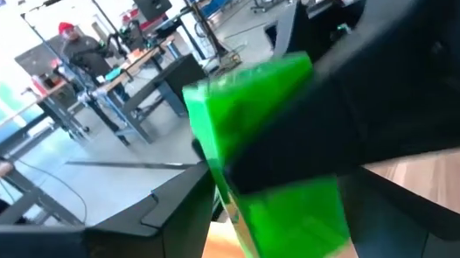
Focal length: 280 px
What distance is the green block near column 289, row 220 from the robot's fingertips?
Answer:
That's about 0.023 m.
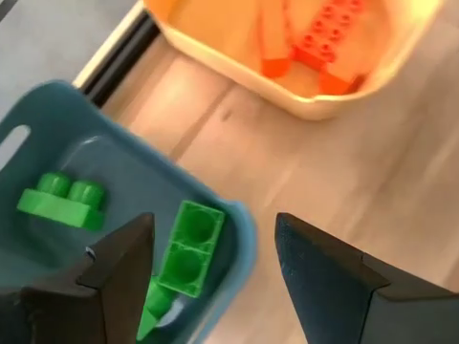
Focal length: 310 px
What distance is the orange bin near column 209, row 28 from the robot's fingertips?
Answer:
That's about 0.249 m.
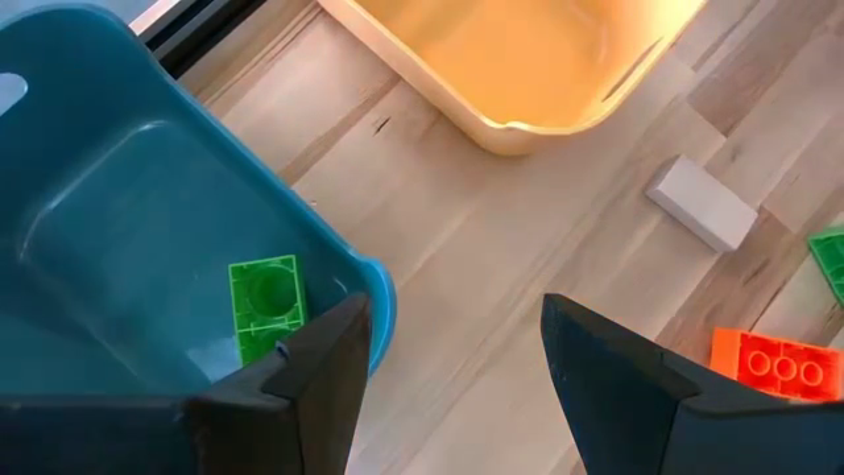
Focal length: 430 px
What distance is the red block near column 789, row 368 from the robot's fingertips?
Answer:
That's about 0.244 m.
